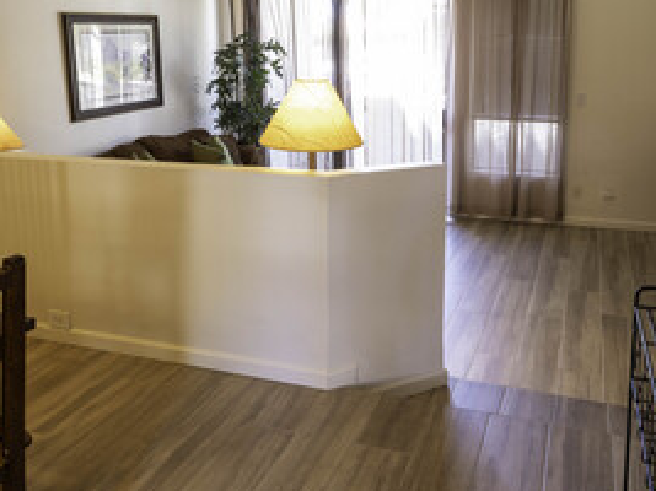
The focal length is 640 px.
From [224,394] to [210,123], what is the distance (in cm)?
418

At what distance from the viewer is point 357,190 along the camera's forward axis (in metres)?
2.71

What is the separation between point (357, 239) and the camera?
2.78 m

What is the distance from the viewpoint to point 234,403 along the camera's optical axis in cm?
288

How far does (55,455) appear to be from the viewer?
8.53ft

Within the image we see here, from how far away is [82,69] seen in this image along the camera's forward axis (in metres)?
4.86

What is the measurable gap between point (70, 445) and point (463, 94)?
421 cm

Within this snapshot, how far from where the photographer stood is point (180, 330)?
320 centimetres

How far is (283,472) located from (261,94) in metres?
4.31

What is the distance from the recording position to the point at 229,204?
9.47 feet

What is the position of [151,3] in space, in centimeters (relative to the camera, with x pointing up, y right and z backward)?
(215, -153, -553)

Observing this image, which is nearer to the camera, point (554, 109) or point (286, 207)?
point (286, 207)

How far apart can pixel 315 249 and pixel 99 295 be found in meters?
1.22

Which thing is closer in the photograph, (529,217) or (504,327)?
(504,327)

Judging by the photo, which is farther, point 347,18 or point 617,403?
point 347,18

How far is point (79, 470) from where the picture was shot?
251 centimetres

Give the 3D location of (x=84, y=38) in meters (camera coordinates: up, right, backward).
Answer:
(1.59, -1.81, -4.84)

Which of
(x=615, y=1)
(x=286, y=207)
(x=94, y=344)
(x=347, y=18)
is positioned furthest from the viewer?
(x=347, y=18)

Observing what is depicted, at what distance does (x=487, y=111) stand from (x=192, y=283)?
348 centimetres

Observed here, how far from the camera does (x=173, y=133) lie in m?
6.10

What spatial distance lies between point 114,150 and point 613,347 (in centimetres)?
365

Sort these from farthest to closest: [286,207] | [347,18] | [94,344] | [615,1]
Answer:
[347,18]
[615,1]
[94,344]
[286,207]

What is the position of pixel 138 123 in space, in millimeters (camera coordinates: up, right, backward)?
(1088, -1603, -5603)
